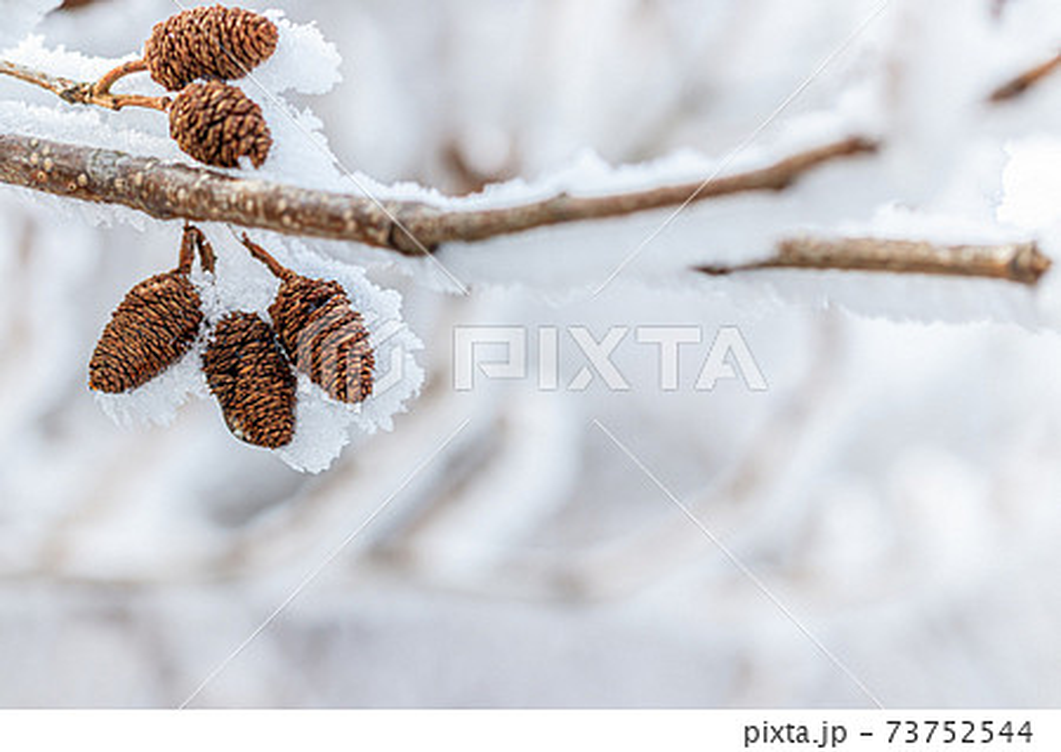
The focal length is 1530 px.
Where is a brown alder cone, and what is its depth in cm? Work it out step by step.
Location: (251, 380)
Opposite edges: (229, 314), (274, 446)
Apparent size = √((274 - 229)² + (446 - 314)²) = 139 px
True size ≈ 1.9 cm
Depth = focal length · true size / apparent size = 1530 · 1.9 / 139 = 20.9 cm
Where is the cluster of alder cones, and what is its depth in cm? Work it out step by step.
Location: (239, 345)
Opposite edges: (104, 328), (373, 359)
Apparent size = √((373 - 104)² + (359 - 328)²) = 271 px
True size ≈ 3.6 cm
Depth = focal length · true size / apparent size = 1530 · 3.6 / 271 = 20.3 cm
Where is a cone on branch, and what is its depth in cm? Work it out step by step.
Location: (152, 326)
Opposite edges: (104, 392), (208, 243)
Apparent size = √((208 - 104)² + (392 - 243)²) = 182 px
True size ≈ 2.4 cm
Depth = focal length · true size / apparent size = 1530 · 2.4 / 182 = 20.2 cm
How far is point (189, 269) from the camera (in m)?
0.21
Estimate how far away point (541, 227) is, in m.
0.17
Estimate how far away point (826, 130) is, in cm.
16.0
